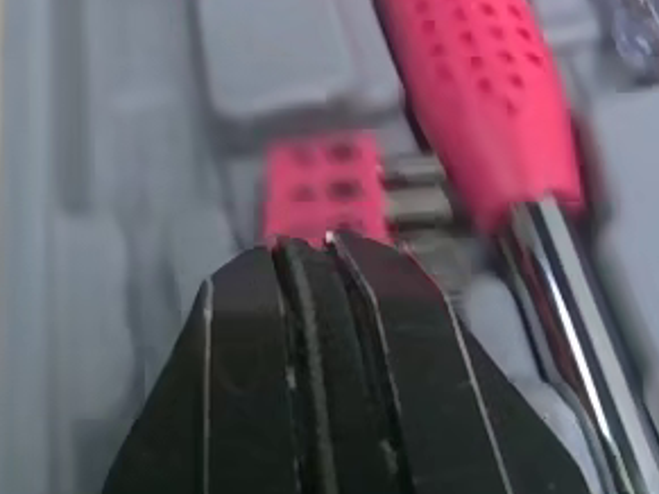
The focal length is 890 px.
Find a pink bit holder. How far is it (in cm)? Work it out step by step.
Position in the image: (324, 180)
Edges: (266, 186), (381, 186)
Apparent size = 381 - 266 = 115 px
Actual size ≈ 1.6 cm
Distance from the camera = focal length · actual size / apparent size = 890 · 1.6 / 115 = 12.4 cm
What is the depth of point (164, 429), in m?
0.065
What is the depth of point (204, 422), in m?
0.064
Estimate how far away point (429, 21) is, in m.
0.135
